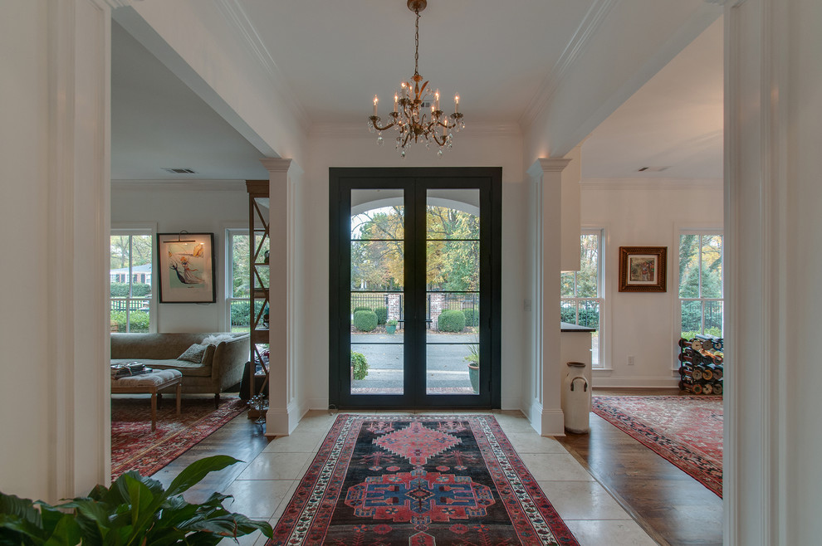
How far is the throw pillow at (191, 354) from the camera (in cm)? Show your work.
Edges: (178, 356), (202, 361)
Real size ≈ 29.3 cm
Apparent size = sqrt((202 - 178)^2 + (361 - 356)^2) = 25 px
Focal length ≈ 400 px
Depth = focal length * real size / apparent size = 400 * 29.3 / 25 = 468.8 cm
